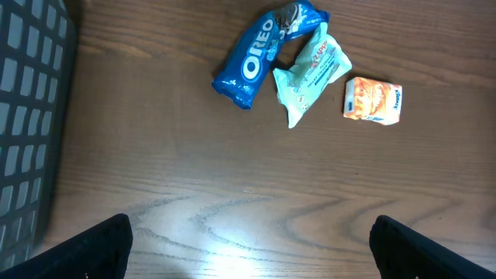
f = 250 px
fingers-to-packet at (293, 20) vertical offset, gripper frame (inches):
2.7 up
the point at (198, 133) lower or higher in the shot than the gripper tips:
higher
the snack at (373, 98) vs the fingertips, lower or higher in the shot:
higher
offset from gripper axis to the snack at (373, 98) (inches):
6.7 right and 1.1 down
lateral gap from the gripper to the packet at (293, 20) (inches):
2.2 right
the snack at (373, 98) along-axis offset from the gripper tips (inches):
10.4
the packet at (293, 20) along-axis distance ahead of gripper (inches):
11.1
